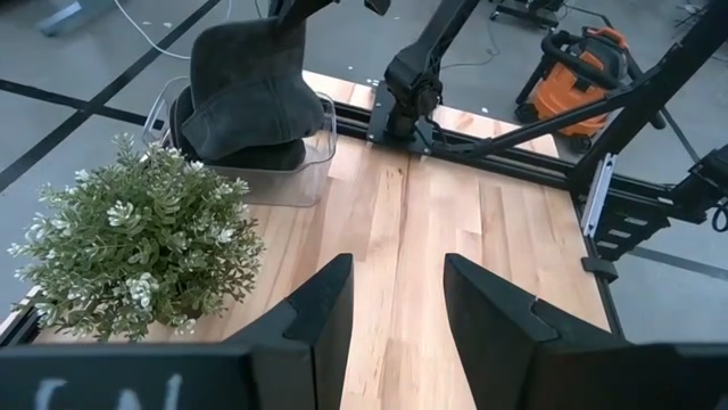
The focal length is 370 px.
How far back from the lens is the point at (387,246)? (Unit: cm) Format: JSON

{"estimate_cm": 57.6}

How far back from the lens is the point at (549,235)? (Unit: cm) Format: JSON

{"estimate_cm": 66.1}

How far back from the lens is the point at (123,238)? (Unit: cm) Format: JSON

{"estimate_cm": 29.0}

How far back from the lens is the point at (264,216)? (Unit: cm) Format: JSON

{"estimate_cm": 56.6}

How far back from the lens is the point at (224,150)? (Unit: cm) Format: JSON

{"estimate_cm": 49.6}

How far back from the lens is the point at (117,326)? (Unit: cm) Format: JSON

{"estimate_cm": 30.2}

